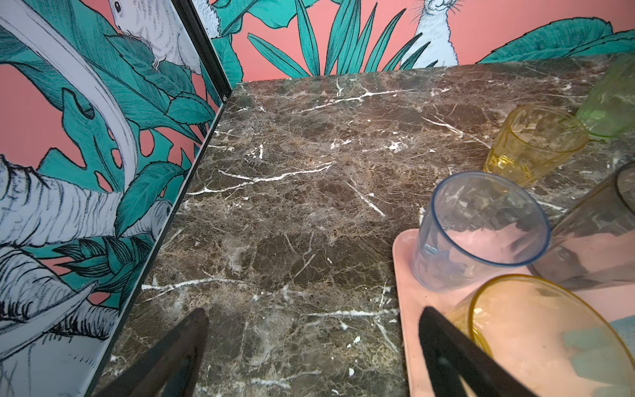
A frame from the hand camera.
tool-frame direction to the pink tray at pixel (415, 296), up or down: Down
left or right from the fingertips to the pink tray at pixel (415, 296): Right
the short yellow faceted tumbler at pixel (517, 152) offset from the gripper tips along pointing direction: 22.4 cm
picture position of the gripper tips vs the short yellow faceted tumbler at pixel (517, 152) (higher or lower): Lower
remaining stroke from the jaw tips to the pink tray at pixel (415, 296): 13.4 cm
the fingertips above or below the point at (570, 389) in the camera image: Above
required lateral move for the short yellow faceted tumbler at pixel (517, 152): Right
